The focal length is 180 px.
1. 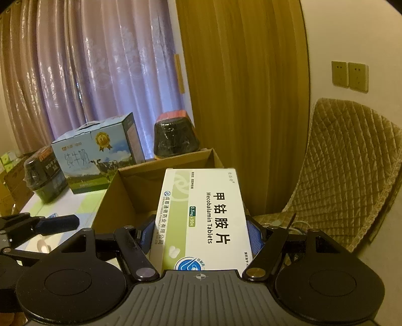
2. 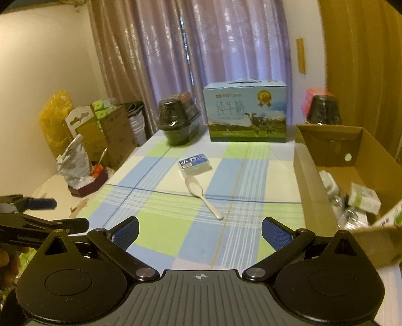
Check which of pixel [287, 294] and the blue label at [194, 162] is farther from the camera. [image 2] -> The more distant is the blue label at [194, 162].
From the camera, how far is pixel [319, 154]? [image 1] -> About 60.1 centimetres.
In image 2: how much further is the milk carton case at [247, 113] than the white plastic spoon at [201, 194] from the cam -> About 12.1 centimetres.
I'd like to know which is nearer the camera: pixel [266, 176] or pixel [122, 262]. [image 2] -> It's pixel [122, 262].
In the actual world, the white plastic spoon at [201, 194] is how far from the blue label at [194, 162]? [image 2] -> roughly 11.4 centimetres
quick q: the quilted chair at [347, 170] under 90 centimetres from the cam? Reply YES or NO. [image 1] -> YES.
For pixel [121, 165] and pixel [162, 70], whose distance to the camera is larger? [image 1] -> That's pixel [162, 70].
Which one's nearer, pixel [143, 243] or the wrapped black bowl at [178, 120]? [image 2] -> Pixel [143, 243] is the nearer one.
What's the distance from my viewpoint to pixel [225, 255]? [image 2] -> Around 32.1 centimetres.
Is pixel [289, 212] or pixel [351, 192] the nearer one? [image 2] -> Going with pixel [351, 192].
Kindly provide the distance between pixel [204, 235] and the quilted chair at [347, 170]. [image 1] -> approx 58.1 centimetres
